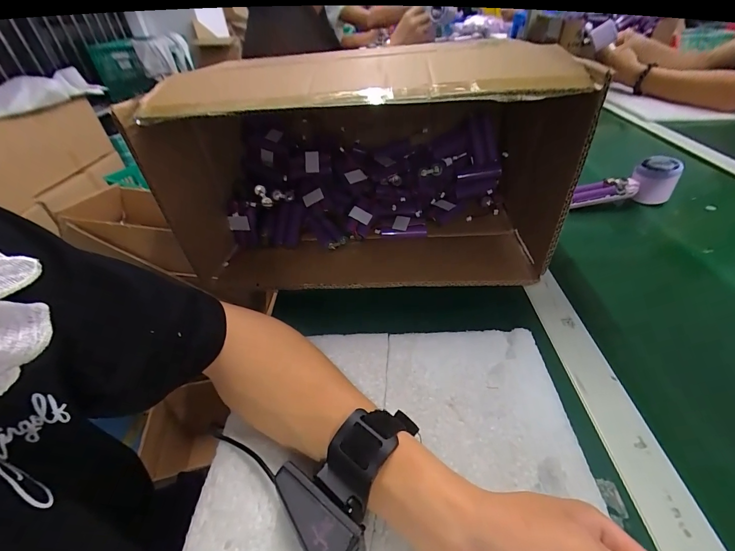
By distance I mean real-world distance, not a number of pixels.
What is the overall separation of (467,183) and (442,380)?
12.90 inches

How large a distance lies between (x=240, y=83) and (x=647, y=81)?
1.180 metres

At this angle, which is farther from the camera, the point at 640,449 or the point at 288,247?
the point at 288,247

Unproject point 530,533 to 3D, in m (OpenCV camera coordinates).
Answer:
(0.077, 0.123, 0.158)

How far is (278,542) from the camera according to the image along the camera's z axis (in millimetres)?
218

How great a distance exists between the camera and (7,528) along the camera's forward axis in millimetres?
156

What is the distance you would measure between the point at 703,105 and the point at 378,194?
3.810ft

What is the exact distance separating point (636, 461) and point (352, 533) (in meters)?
0.221

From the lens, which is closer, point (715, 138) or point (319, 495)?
point (319, 495)

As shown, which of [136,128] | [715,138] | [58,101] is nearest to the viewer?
[136,128]

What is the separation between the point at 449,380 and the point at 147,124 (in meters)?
0.351

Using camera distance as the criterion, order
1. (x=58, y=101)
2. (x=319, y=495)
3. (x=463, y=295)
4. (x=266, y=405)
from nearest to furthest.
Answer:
1. (x=319, y=495)
2. (x=266, y=405)
3. (x=463, y=295)
4. (x=58, y=101)

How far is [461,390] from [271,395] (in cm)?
16.0

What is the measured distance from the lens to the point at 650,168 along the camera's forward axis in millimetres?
500

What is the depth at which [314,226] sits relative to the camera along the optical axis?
48.7cm

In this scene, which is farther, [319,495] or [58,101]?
[58,101]

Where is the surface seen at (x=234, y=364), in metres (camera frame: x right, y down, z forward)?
(-0.104, 0.069, 0.259)

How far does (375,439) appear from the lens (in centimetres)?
20.7

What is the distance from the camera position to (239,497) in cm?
23.9

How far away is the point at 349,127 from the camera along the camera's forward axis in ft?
1.717

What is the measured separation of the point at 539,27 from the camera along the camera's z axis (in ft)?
5.119

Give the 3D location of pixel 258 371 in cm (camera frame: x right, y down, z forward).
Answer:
(-8.4, 7.3, 25.4)

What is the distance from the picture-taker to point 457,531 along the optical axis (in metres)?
0.170
